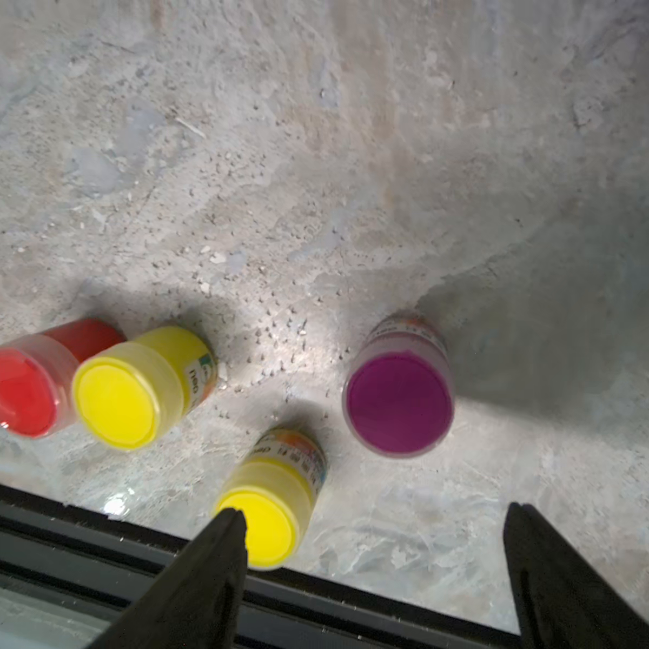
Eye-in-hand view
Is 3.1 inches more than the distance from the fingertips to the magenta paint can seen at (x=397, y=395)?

Yes

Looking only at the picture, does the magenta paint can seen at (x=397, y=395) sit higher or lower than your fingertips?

Higher

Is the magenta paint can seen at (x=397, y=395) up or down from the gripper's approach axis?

Up

